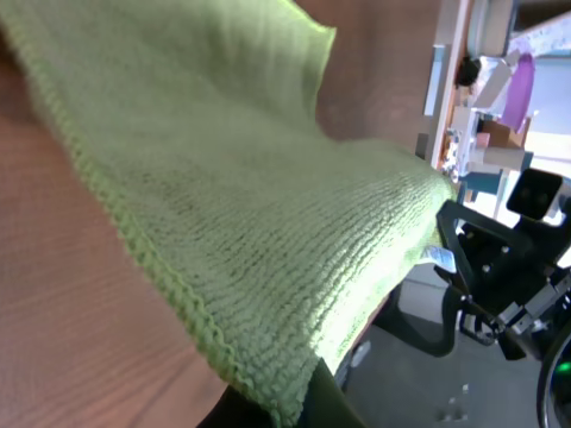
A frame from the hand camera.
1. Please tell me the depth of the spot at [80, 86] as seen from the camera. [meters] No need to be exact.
Approximately 0.16 m.
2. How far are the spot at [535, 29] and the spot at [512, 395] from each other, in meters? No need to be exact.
Approximately 2.99 m.
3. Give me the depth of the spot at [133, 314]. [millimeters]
Approximately 235 mm.
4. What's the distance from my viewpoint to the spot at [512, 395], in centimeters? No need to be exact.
Approximately 311 cm.
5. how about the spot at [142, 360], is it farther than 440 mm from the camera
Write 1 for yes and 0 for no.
0
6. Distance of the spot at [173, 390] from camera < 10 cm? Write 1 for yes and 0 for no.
0
